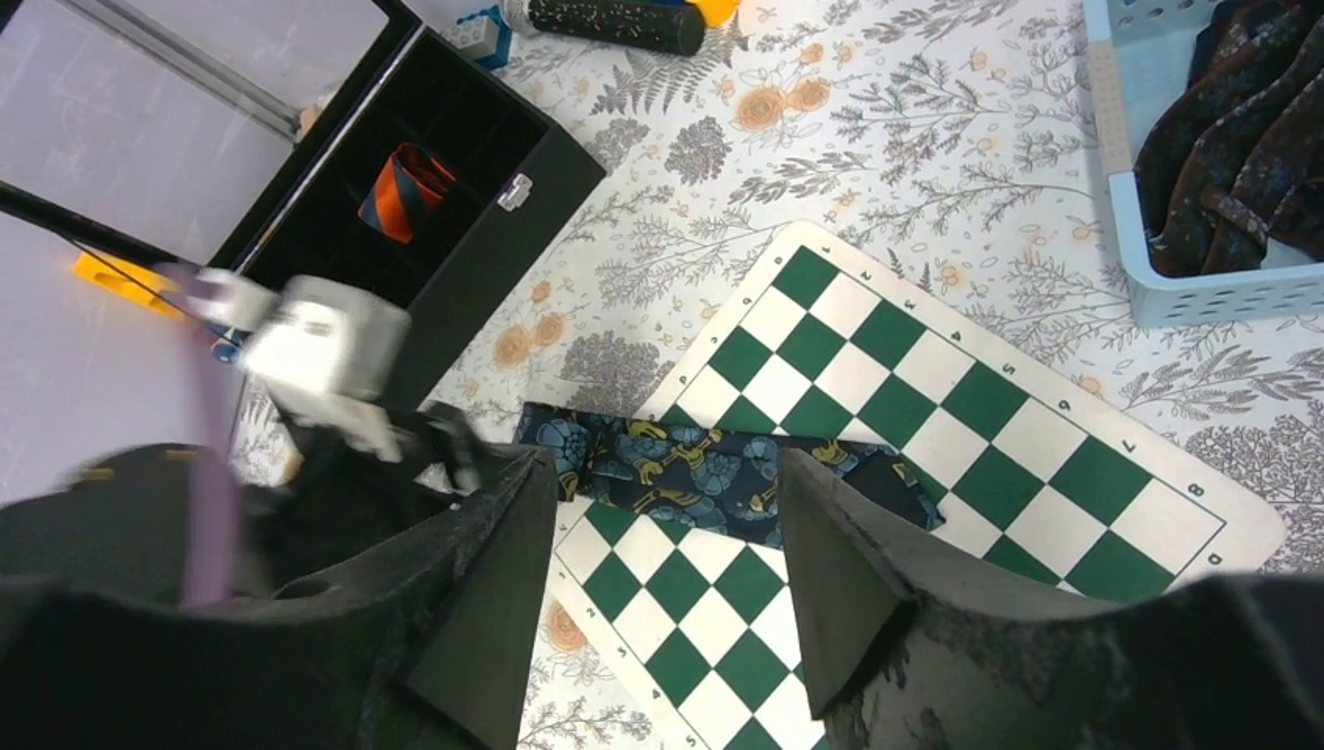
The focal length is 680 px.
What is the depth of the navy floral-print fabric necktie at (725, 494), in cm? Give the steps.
True size ≈ 6.9 cm
Edge pixels: (721, 533), (733, 432)
Size in pixels = √((733 − 721)² + (533 − 432)²) = 102 px
Depth = focal length × true size ÷ size in pixels = 680 × 6.9 ÷ 102 = 46.0 cm
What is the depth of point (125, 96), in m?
0.74
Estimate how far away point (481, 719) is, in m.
0.09
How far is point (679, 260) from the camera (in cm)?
53.8
